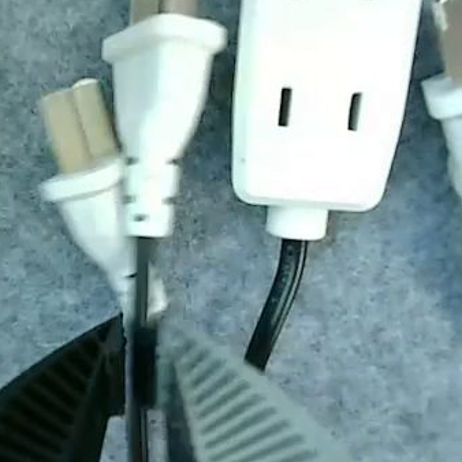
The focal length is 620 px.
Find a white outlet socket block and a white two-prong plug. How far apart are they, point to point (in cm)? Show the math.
White outlet socket block: at (321, 67), depth ≈ 10.3 cm
White two-prong plug: at (161, 60), depth ≈ 10.8 cm
Gap in the image plane ≈ 2.7 cm
Depth gap = 10.8 − 10.3 = 0.5 cm
Distance = √(gap in the image plane² + depth gap²) = √(2.7² + 0.5²) = 2.7 cm
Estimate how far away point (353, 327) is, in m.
0.137
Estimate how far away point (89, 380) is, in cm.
10.9
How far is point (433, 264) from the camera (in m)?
0.131
